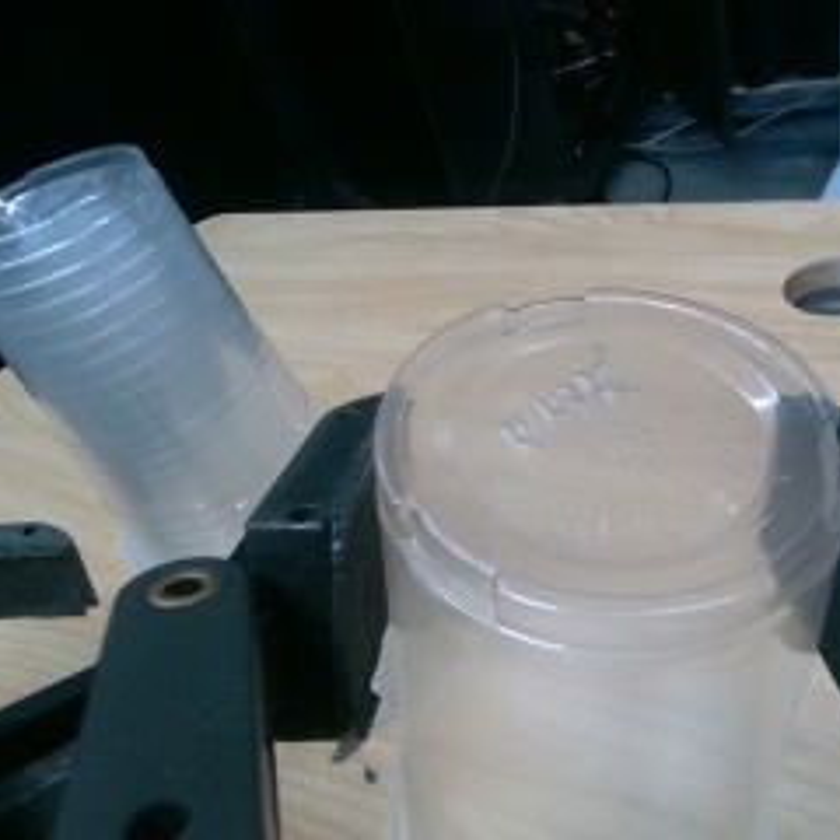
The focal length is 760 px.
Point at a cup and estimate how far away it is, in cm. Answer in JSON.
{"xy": [75, 264], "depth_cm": 15.7}
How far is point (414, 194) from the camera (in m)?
1.600
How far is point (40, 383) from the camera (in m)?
0.168
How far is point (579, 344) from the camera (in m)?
0.097
